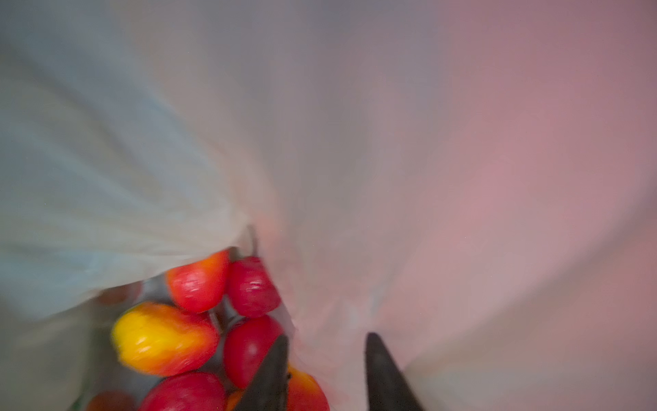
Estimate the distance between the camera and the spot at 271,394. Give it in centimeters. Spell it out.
six centimetres
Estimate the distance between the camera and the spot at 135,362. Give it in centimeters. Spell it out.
sixteen centimetres
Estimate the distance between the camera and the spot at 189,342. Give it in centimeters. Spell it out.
sixteen centimetres
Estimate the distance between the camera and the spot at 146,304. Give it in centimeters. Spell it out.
sixteen centimetres
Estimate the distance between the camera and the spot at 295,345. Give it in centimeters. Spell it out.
sixteen centimetres
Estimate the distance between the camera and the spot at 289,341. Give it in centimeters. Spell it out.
sixteen centimetres
